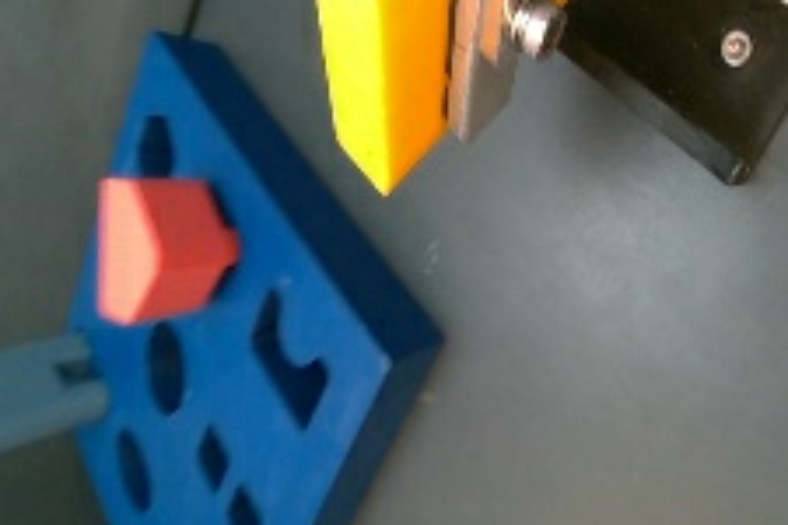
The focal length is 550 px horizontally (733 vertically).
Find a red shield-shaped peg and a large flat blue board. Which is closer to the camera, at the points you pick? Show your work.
Red shield-shaped peg: pixel (162, 250), depth ≈ 25.5 cm
Large flat blue board: pixel (239, 327), depth ≈ 29.5 cm
Compare the depths: 25.5 < 29.5
Closer: red shield-shaped peg
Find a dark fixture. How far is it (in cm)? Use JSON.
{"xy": [684, 54], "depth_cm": 21.3}
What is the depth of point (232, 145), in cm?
29.9
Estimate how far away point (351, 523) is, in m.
0.32
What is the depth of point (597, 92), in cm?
23.9
